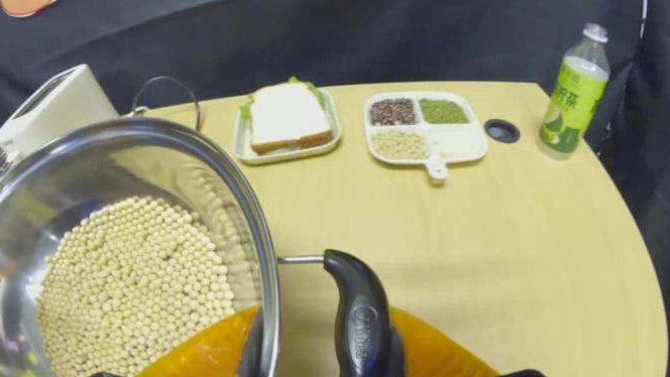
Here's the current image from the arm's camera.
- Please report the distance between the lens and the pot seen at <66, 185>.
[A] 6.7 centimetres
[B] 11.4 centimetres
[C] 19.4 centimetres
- C
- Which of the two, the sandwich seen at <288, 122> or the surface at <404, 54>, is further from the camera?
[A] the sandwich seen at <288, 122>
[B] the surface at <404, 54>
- B
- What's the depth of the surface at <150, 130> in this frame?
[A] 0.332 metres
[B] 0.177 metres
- B
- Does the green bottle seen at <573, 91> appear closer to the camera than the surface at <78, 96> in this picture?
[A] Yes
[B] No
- A
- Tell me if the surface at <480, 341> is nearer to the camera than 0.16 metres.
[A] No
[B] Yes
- A
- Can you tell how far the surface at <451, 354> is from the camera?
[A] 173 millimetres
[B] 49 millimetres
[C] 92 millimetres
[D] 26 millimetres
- C
